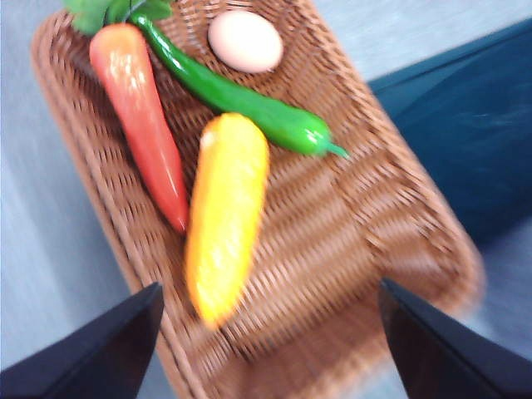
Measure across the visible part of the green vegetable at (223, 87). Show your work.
Real size ≈ 15.8 cm
Edges: (149, 43), (332, 152)
Size in pixels = √((332 - 149)² + (152 - 43)²) = 213 px
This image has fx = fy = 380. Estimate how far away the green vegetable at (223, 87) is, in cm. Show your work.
Depth = focal length · real size / size in pixels = 380 · 15.8 / 213 = 28.2 cm
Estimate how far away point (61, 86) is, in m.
0.247
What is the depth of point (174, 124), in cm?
30.0
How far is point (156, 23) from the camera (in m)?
0.278
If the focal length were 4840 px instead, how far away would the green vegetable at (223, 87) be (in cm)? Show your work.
Depth = focal length · real size / size in pixels = 4840 · 15.8 / 213 = 359.0 cm
